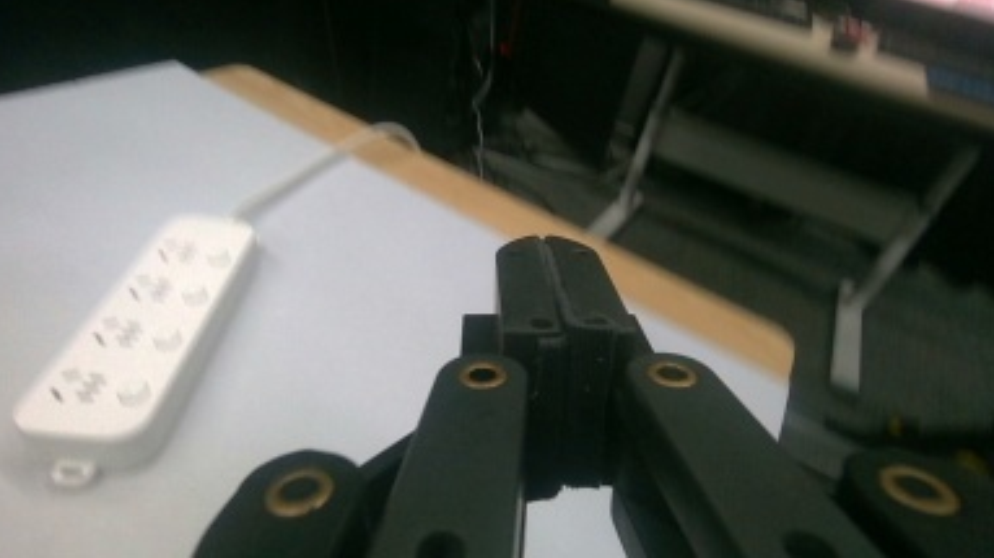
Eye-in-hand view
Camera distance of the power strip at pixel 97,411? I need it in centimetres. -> 31
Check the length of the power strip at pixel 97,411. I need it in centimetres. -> 20
